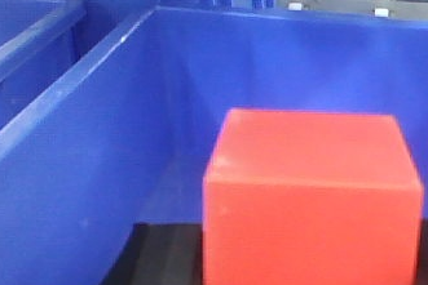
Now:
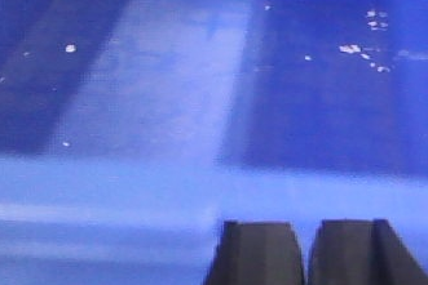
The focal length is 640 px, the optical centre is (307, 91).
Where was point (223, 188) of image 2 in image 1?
out of view
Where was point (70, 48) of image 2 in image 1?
hidden
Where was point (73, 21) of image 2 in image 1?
[179, 199]
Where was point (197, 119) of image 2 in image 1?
out of view
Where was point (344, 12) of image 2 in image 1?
out of view
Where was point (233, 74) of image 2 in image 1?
hidden
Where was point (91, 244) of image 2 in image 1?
out of view
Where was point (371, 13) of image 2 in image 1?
out of view
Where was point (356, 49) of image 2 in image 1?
out of view
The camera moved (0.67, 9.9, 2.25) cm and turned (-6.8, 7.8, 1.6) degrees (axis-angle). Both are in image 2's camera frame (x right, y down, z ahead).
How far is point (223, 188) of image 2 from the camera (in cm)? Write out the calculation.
In image 1: out of view, so can't triangulate
Depth ≈ 17.9 cm
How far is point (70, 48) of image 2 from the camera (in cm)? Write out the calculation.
In image 1: hidden, so can't triangulate
Depth ≈ 54.0 cm
